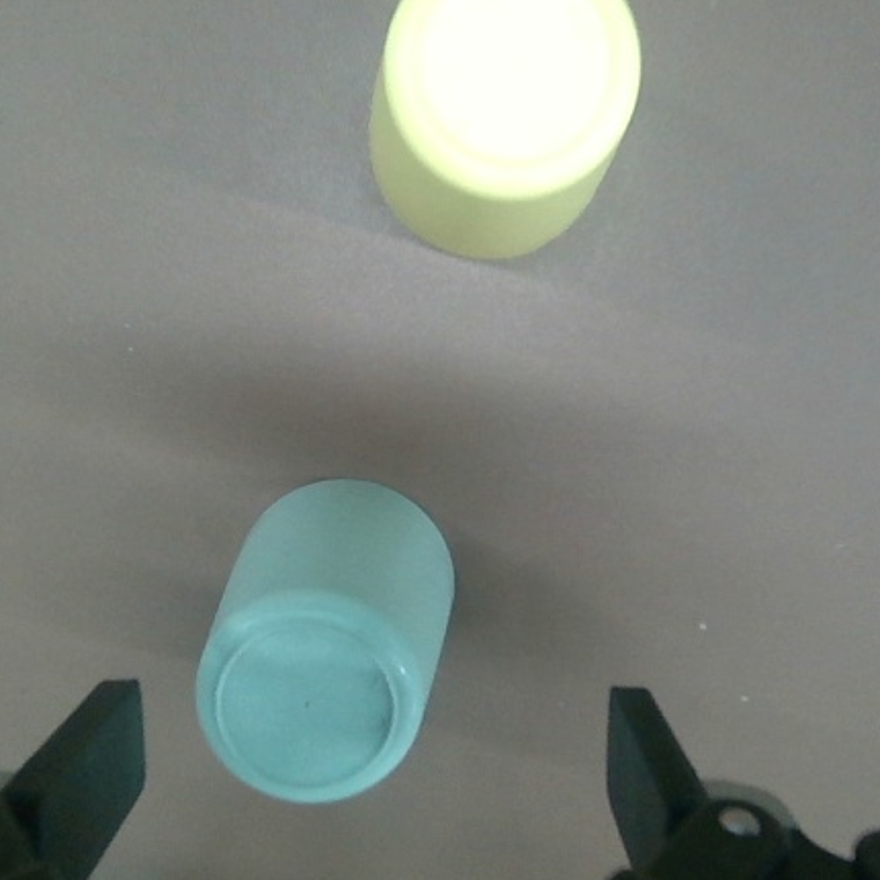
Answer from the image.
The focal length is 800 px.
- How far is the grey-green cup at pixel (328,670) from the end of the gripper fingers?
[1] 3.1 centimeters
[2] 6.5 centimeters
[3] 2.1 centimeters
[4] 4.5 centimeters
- 1
